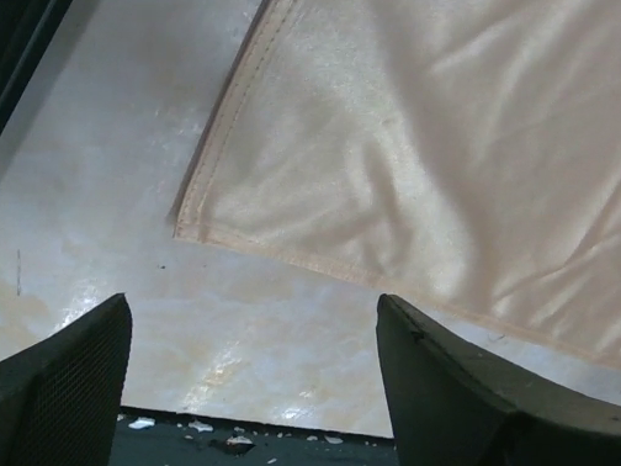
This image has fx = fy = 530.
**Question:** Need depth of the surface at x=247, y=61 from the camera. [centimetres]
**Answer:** 15.7 centimetres.

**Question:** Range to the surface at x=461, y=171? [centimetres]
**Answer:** 22.1 centimetres.

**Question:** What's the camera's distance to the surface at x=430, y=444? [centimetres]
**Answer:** 10.6 centimetres.

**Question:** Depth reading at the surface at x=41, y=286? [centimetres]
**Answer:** 17.5 centimetres.

